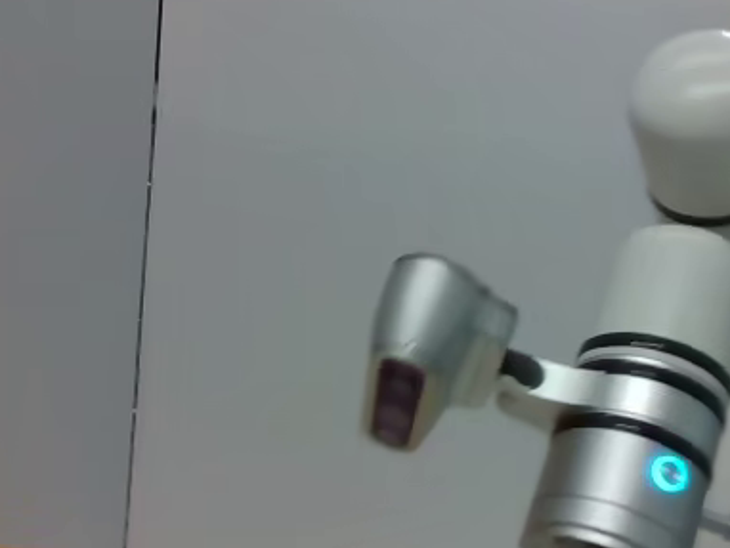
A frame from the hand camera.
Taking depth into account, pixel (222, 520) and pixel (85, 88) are 31.7 cm apart.
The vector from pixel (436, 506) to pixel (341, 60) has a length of 31.9 cm.
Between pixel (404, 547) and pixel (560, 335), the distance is 18.2 cm.
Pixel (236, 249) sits 83.6 cm from the camera.
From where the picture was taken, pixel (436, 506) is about 79.9 cm away.
